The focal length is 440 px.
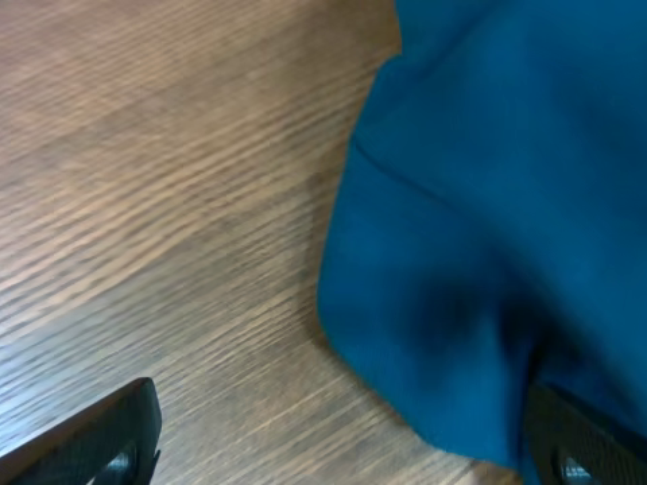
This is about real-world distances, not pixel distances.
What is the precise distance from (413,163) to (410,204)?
0.014 m

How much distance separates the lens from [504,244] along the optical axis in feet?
0.478

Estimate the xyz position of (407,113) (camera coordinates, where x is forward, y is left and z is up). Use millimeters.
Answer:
(154, -30, 46)

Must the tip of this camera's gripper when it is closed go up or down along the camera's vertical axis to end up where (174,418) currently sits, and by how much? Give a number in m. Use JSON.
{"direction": "down", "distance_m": 0.022}

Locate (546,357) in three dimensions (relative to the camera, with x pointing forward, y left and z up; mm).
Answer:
(145, -77, -40)

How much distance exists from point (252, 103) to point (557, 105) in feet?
0.377

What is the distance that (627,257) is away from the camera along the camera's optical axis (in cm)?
15.2

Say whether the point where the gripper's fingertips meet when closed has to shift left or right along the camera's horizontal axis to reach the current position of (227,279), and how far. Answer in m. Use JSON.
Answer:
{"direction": "left", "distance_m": 0.038}

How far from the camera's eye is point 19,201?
146 mm

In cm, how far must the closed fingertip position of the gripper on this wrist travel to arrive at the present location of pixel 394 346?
5.1

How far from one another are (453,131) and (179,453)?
0.141 meters

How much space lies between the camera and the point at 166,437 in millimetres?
143

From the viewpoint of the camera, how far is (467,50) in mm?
155

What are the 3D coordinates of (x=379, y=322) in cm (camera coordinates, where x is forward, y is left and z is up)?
(14.5, -1.9, -2.7)

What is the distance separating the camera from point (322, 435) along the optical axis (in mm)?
148

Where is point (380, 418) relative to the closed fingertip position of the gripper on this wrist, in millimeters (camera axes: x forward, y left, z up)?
(56, -14, -26)

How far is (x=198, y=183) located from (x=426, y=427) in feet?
0.367

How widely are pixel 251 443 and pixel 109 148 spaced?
0.109 metres

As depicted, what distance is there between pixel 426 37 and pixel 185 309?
130 mm

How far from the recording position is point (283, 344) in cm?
15.0

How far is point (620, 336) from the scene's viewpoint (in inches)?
5.55

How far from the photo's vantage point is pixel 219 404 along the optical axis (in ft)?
0.477
